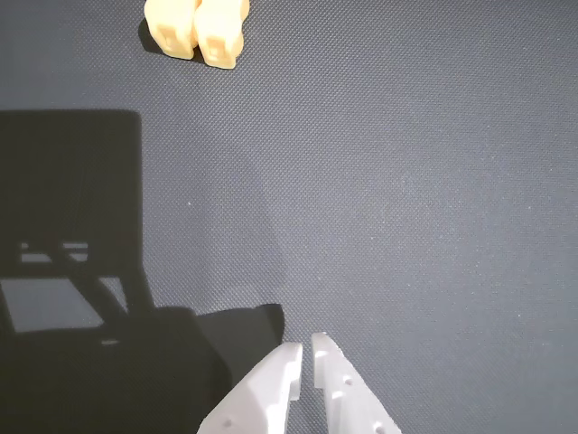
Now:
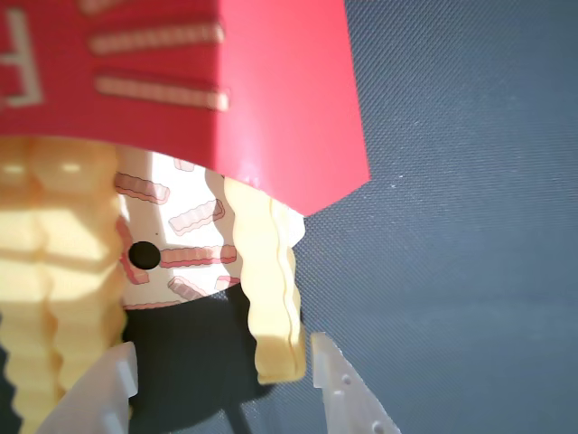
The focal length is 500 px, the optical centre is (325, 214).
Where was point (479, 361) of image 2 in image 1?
[559, 69]
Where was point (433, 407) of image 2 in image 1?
[527, 109]
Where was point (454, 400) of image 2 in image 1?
[546, 108]
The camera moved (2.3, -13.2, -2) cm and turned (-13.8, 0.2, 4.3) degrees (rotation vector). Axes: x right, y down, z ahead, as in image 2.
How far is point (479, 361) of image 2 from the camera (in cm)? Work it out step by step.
Match in image 1: (559, 69)
Lens distortion: too large to triangulate
Estimated depth ≈ 14.4 cm
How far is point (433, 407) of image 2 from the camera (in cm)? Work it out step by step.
Match in image 1: (527, 109)
Lens distortion: too large to triangulate
Estimated depth ≈ 14.7 cm
